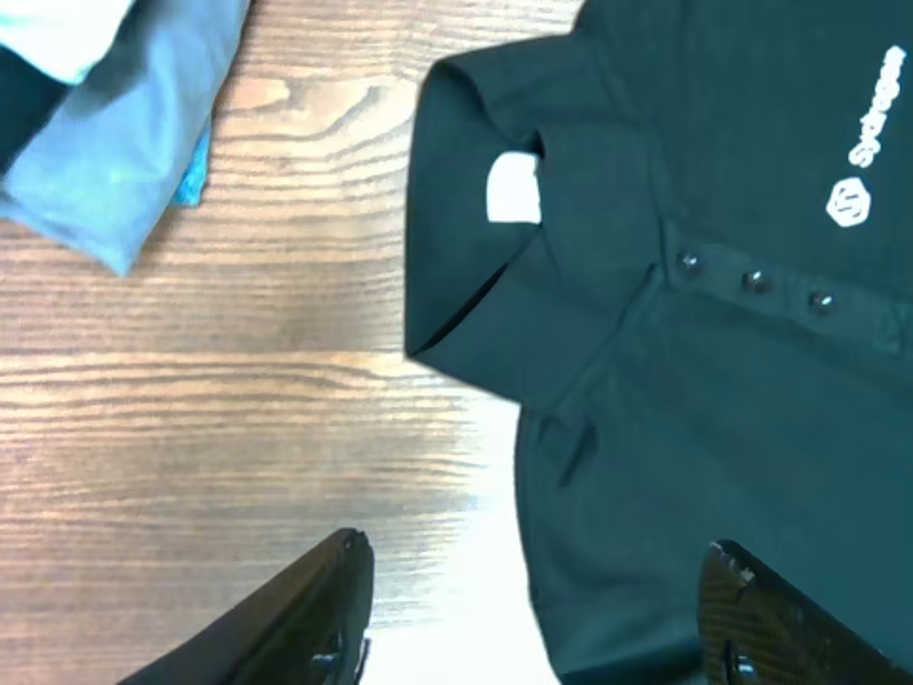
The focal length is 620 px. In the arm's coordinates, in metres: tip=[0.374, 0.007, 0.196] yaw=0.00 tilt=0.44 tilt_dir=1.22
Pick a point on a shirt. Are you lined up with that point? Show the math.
Shirt: pixel (807, 322)
Where the gripper would land: (470, 396)
Offset right in the image ≈ 0.158 m
Offset up in the image ≈ 0.037 m
Image right, in the arm's axes = (cos(yaw), sin(yaw)) = (cos(0.00), sin(0.00)) = (1.000, 0.000)
Image up, in the arm's axes = (-sin(yaw), cos(yaw)) = (0.000, 1.000)
Move = offset right × image right + offset up × image up = 0.158 × (1.000, 0.000) + 0.037 × (0.000, 1.000) = (0.158, 0.037) m
Goal = tip + move = (0.374, 0.007) + (0.158, 0.037) = (0.532, 0.044) m
Distance to move = √(0.158² + 0.037²) = 0.162 m
Lined up (within 0.02 m)? 0.162 ≥ 0.02, so no
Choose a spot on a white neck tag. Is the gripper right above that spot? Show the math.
White neck tag: pixel (514, 198)
Where the gripper would land: (470, 396)
Offset right in the image ≈ 0.019 m
Offset up in the image ≈ 0.092 m
Image right, in the arm's axes = (cos(yaw), sin(yaw)) = (cos(0.00), sin(0.00)) = (1.000, 0.000)
Image up, in the arm's axes = (-sin(yaw), cos(yaw)) = (0.000, 1.000)
Move = offset right × image right + offset up × image up = 0.019 × (1.000, 0.000) + 0.092 × (0.000, 1.000) = (0.019, 0.092) m
Goal = tip + move = (0.374, 0.007) + (0.019, 0.092) = (0.393, 0.099) m
Distance to move = √(0.019² + 0.092²) = 0.094 m
Lined up (within 0.02 m)? 0.094 ≥ 0.02, so no
